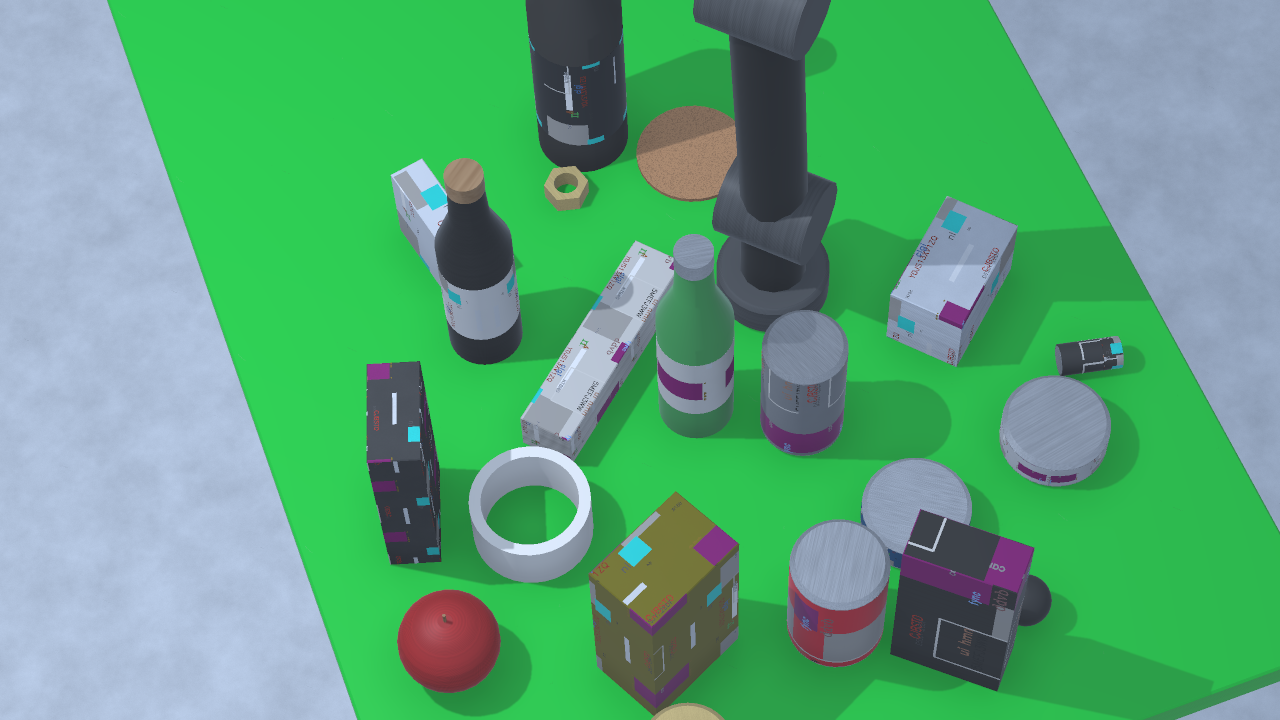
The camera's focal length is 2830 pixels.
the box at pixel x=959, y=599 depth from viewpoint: 2.03 m
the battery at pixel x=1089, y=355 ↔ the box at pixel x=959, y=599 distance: 0.31 m
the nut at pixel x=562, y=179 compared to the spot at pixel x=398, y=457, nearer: the spot at pixel x=398, y=457
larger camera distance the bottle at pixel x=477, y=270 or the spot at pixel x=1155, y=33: the spot at pixel x=1155, y=33
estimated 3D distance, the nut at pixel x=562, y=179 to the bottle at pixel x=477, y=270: 0.22 m
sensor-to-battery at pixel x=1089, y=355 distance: 2.25 m
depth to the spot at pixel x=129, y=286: 3.25 m
